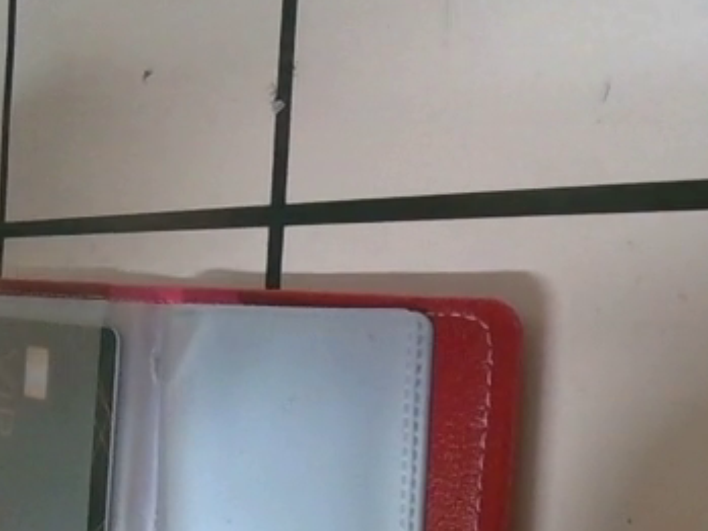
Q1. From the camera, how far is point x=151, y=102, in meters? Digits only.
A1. 0.178

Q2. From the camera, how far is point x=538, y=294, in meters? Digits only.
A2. 0.113

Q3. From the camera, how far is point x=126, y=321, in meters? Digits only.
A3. 0.157

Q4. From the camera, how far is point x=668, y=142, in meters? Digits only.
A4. 0.104

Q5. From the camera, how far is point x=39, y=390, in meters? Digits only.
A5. 0.174

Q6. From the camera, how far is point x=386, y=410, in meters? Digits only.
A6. 0.118

